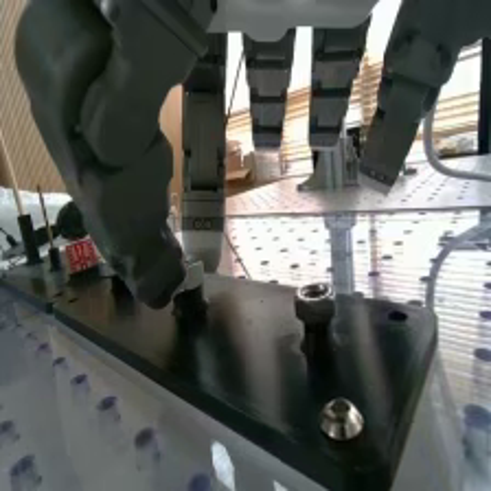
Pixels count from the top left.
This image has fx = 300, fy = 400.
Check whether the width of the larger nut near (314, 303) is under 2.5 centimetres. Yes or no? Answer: Yes
